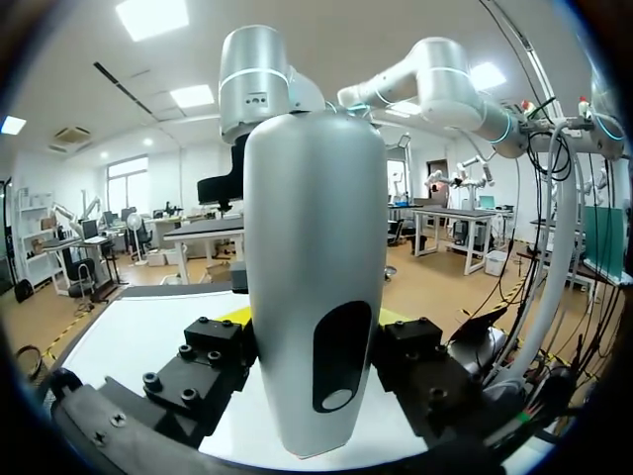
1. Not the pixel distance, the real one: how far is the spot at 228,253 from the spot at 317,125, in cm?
379.3 centimeters
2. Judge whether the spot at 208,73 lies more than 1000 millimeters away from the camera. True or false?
true
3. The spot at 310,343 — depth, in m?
0.071 meters
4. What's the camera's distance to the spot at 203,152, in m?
4.288 meters
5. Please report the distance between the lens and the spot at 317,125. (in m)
0.062 meters
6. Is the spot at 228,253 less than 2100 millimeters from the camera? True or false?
false
